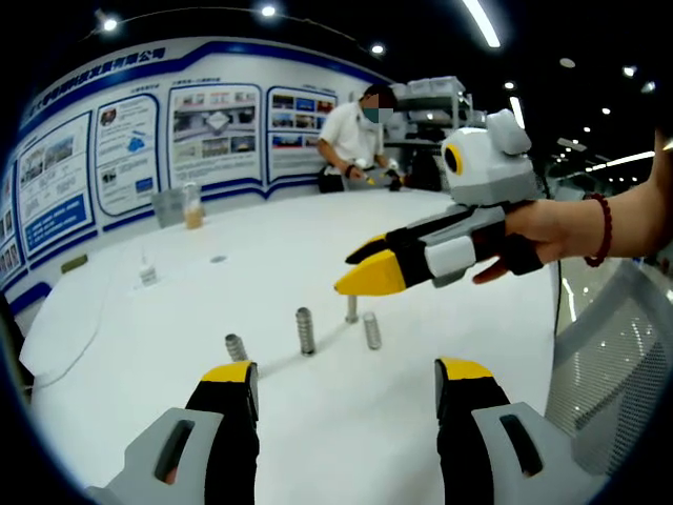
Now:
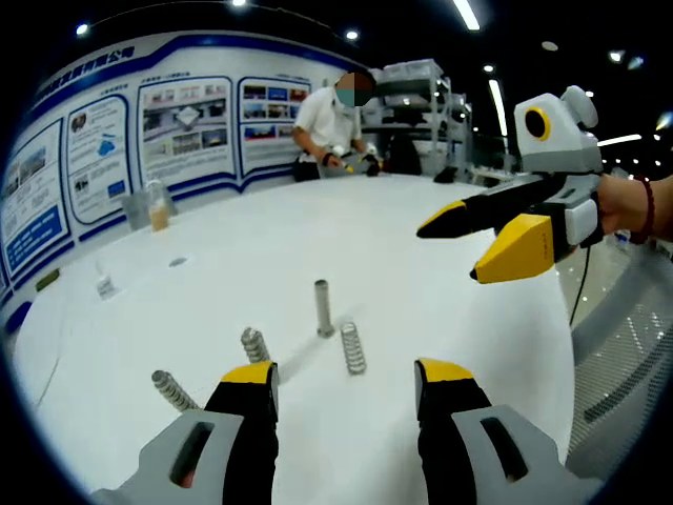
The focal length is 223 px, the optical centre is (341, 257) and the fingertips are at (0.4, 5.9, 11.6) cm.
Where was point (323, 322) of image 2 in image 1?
[350, 311]
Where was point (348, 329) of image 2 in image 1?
[369, 318]
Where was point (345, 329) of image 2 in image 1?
[367, 318]
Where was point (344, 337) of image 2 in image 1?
[366, 323]
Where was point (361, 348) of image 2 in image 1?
[379, 332]
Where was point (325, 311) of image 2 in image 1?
[352, 303]
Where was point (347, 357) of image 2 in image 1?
[368, 336]
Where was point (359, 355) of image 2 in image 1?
[377, 336]
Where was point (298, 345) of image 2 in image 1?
[330, 327]
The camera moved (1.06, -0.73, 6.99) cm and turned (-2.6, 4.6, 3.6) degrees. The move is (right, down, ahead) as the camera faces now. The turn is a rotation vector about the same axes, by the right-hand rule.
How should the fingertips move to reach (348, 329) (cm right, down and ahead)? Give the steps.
Match in image 1: (369, 318)
Lens distortion: too large to triangulate
Estimated depth ≈ 20.3 cm
Right of the camera ≈ 0.6 cm
Down from the camera ≈ 6.8 cm
From the fingertips = (right, down, depth) - fingertips = (0.6, 6.8, 20.3) - (0.4, 5.9, 11.6) = (0.2, 0.9, 8.7) cm
If I closed now, would that point be between the fingertips? no
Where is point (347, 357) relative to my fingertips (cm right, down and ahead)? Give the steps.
Match in image 1: (368, 336)
Lens distortion: small
With the camera's turn undone = (368, 336) rotated by (2.6, -4.6, -3.6) degrees = (354, 323)
Parallax in y = 323 - 357 = -34 px
Pixels from centre = 323 - 257 = 66 px
Depth = (focal length · move down - pixels from centre · move ahead) / parallax = (223 · (-0.73) - 66 · 6.99) / (-34) = (-162.79 - 461.34) / (-34) = -624.13 / (-34) = 18.4 cm
Right of the camera ≈ 0.5 cm
Down from the camera ≈ 8.8 cm
From the fingertips = (right, down, depth) - fingertips = (0.5, 8.8, 18.4) - (0.4, 5.9, 11.6) = (0.1, 2.9, 6.8) cm
If I closed now, would that point be between the fingertips? no
